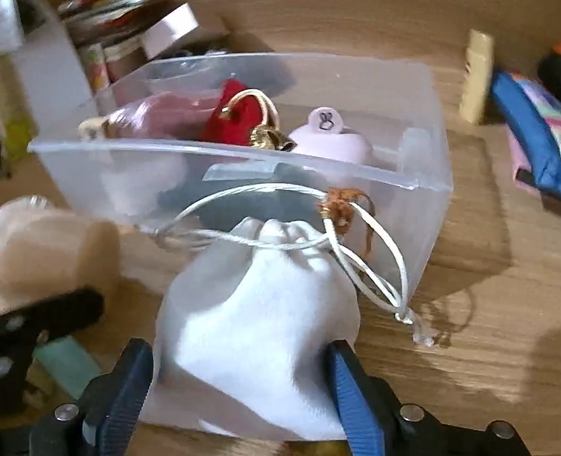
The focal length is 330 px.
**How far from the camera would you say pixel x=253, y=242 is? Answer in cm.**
That's 12.1 centimeters.

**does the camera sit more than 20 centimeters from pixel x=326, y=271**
Nope.

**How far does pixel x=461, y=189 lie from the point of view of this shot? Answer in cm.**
Pixel x=461, y=189 sits about 23.0 centimeters away.

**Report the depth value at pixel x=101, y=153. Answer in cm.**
It's roughly 16.4 centimeters from the lens.

